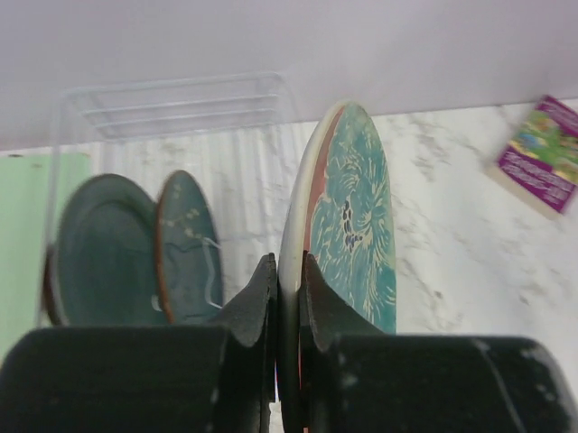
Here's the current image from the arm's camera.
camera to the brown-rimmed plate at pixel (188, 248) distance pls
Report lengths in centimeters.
roughly 41.8 cm
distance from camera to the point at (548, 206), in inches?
roughly 21.6 in
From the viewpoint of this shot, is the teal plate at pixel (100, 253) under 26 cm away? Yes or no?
no
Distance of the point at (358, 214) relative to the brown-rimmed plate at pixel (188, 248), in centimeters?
roughly 25.2 cm
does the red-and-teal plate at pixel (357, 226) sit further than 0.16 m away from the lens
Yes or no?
yes
